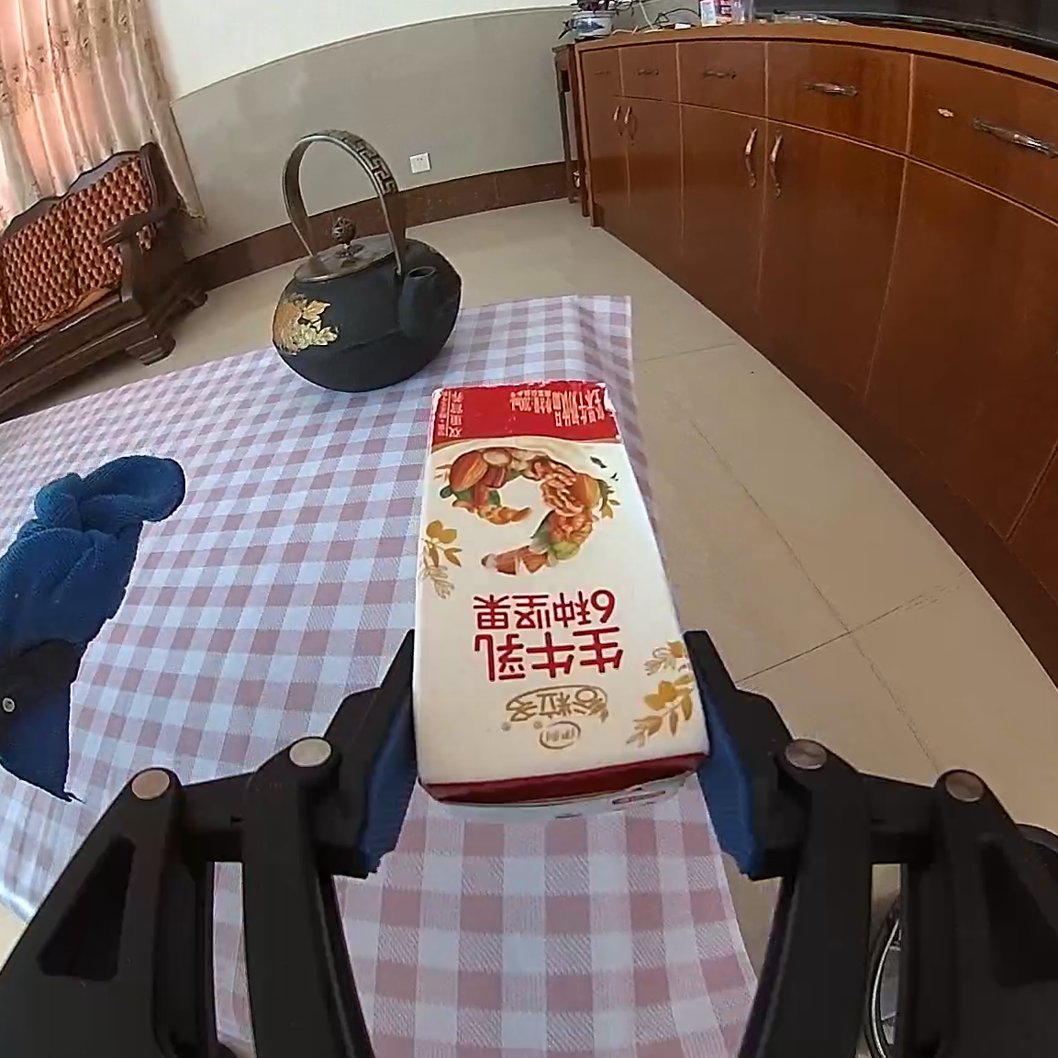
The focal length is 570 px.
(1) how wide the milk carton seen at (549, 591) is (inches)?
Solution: Around 1.9 inches, I'd say.
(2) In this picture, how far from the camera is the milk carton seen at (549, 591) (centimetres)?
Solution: The depth is 10.5 centimetres.
